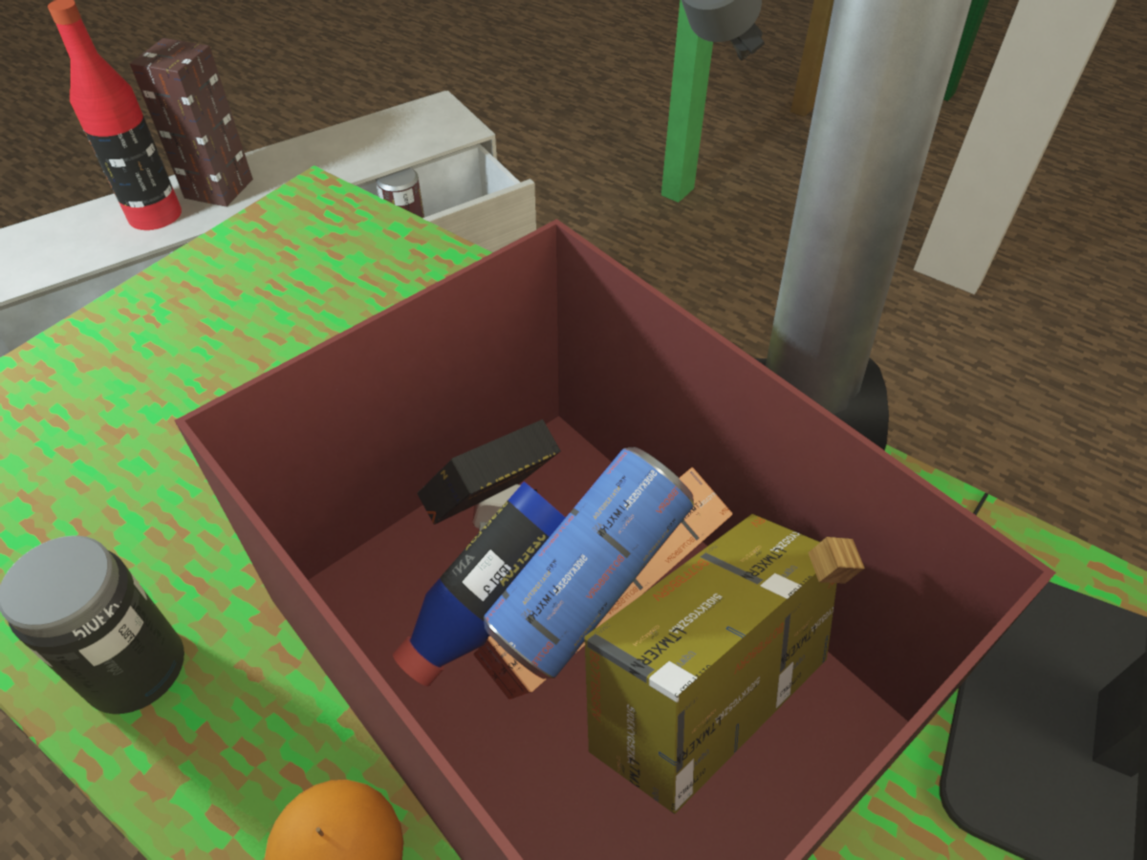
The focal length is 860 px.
Prompt: Straight-line distance, the cube at (835,560) to the box at (487,471), in cm?
Response: roughly 24 cm

Prompt: Quick one: depth of the jar at (92,624), in cm?
Response: roughly 54 cm

Prompt: In this picture, how far from the camera is the cube at (835,560), in cm?
Response: roughly 50 cm

Prompt: distance from the spot at (759,603) to the jar at (92,624), in cm?
Response: roughly 41 cm

Prompt: Camera distance of the can at (589,563), in cm?
Response: roughly 47 cm

Prompt: Find the depth of the box at (487,471). Give it in cm.
Response: roughly 60 cm

Prompt: How far is the spot at (626,61) from where the picture was taken, in cm?
Response: roughly 293 cm

Prompt: If you stretched a string from the can at (589,563) straight to the spot at (310,630), how long would it be, in cm?
Response: roughly 19 cm

